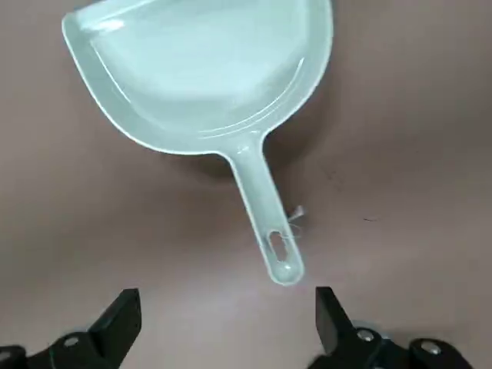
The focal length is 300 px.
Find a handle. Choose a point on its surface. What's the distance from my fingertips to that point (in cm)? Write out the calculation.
Where the fingertips would meet: at (230, 290), depth ≈ 15.6 cm
Handle: at (247, 159), depth ≈ 25.0 cm
Forward = object depth - fingertip depth = 25.0 - 15.6 = 9.4 cm
Right of the fingertips ≈ 0.9 cm
Down from the fingertips ≈ -7.7 cm
Total distance = sqrt(forward^2 + right^2 + down^2) = sqrt(9.4^2 + 0.9^2 + (-7.7)^2) = 12.2 cm
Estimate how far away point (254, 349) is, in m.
0.380
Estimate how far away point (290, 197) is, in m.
0.331
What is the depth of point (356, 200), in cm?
33.3
